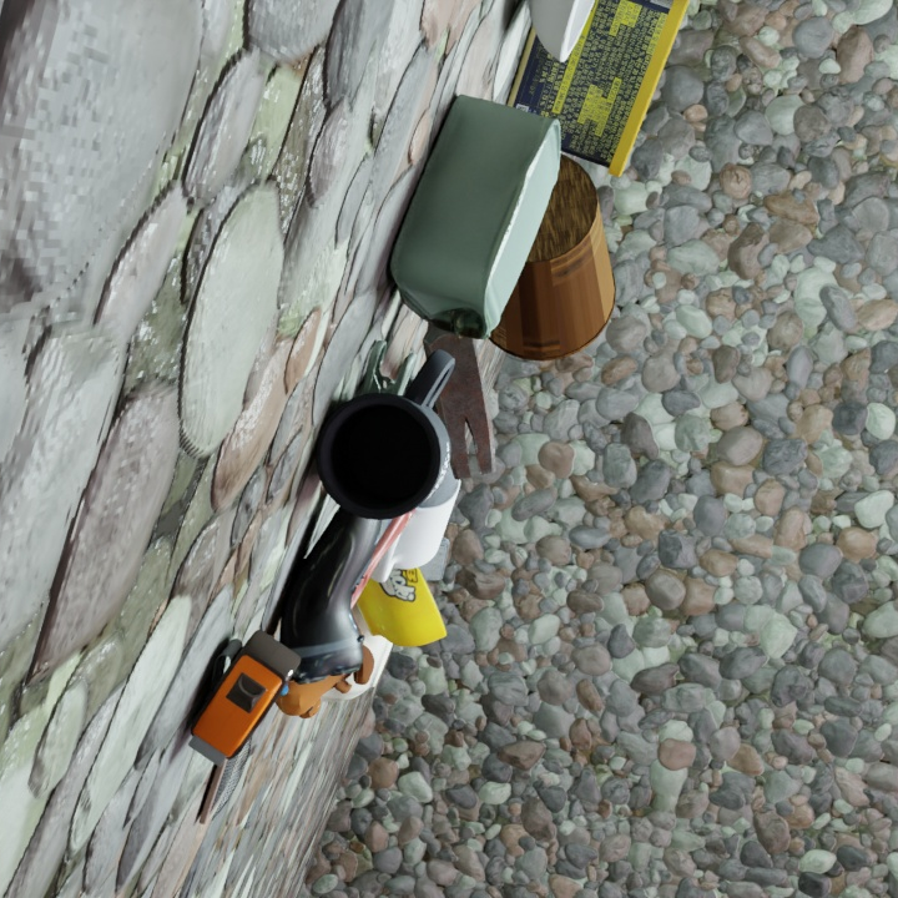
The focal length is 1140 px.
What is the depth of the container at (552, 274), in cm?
97.9
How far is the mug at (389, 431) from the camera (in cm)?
67.4
